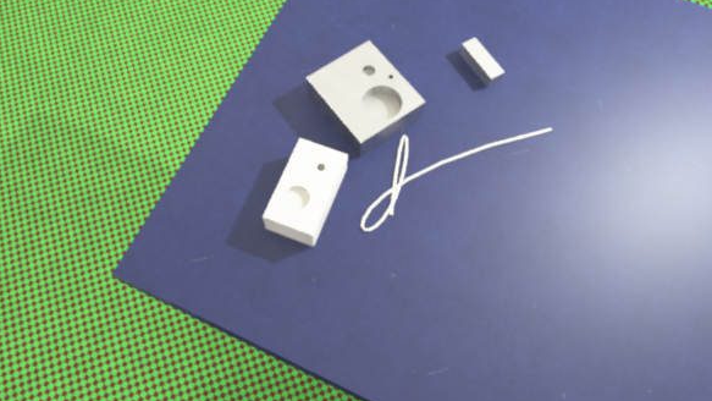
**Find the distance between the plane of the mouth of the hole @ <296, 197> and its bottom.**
about 0.3 inches

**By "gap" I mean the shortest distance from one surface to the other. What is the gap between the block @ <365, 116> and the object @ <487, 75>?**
about 3.9 inches

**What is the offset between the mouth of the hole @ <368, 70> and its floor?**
about 0.3 inches

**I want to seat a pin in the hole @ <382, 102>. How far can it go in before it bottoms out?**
about 0.6 inches

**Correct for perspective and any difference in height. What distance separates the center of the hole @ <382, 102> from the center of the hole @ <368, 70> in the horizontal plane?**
about 1.9 inches

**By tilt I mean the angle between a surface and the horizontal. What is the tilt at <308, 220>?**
about 0 deg

